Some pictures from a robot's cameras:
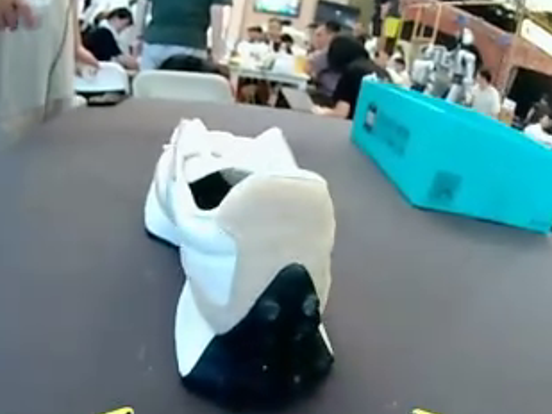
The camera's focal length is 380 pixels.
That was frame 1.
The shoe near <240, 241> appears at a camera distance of 0.161 m.
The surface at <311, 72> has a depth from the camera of 2.725 m.
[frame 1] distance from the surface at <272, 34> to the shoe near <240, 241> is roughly 4.919 m
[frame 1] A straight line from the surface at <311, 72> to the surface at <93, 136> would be 2.384 m long.
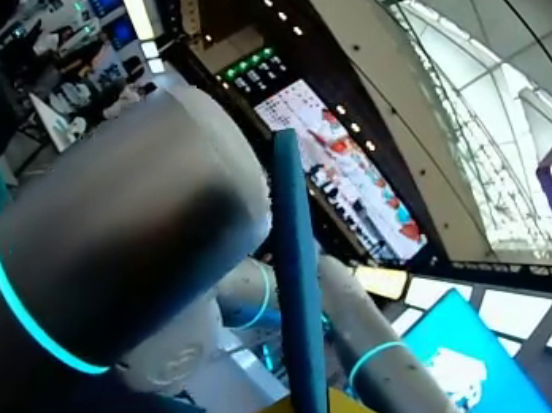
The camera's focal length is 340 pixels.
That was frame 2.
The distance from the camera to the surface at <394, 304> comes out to 5.028 m.
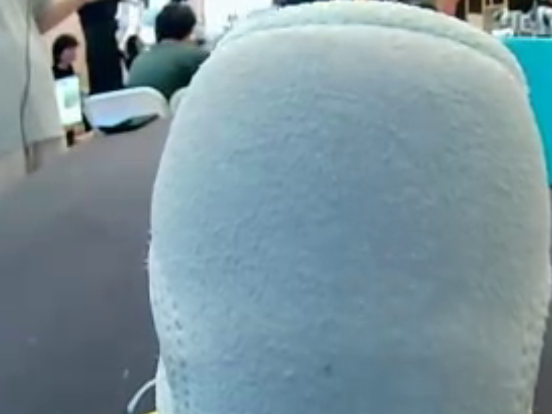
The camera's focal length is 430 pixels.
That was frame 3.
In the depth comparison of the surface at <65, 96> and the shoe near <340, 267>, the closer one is the shoe near <340, 267>.
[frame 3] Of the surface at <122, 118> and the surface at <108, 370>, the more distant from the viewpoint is the surface at <122, 118>.
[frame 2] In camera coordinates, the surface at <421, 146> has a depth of 5.458 m.
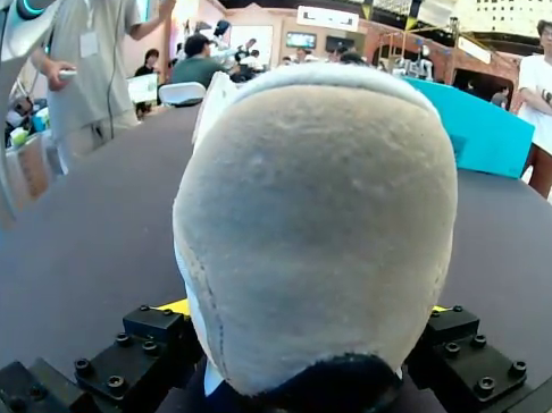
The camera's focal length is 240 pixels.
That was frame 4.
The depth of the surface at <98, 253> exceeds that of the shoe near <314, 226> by 0.112 m.
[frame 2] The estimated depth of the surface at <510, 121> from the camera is 4.015 m.
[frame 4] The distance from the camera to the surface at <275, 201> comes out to 0.049 m.
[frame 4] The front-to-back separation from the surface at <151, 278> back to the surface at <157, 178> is 0.126 m.
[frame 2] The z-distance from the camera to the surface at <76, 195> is 0.116 m.
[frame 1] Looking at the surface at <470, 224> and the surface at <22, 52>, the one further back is the surface at <22, 52>.
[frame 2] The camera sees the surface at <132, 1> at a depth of 5.846 m.
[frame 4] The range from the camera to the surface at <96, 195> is 0.239 m.
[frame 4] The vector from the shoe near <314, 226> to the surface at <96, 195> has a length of 0.304 m.
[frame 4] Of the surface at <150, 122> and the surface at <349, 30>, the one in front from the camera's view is the surface at <150, 122>.
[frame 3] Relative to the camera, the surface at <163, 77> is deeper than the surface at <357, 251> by 1.747 m.
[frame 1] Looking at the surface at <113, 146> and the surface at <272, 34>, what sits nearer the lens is the surface at <113, 146>.
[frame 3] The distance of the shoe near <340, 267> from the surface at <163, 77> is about 1.915 m.
